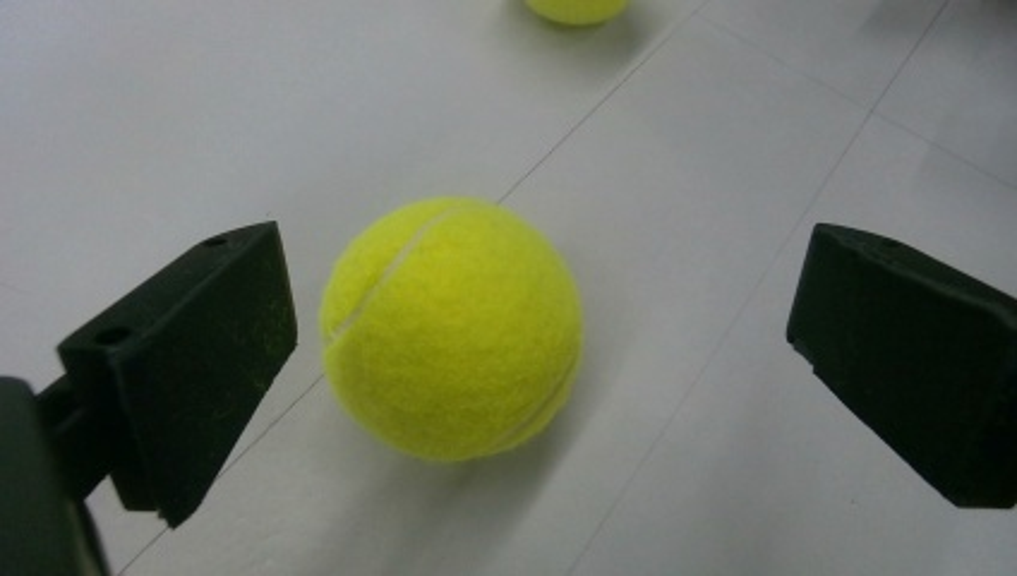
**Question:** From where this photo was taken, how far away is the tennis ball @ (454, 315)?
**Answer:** ~10.5 centimeters

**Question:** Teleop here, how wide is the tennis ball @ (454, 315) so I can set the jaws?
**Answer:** ~6.0 centimeters

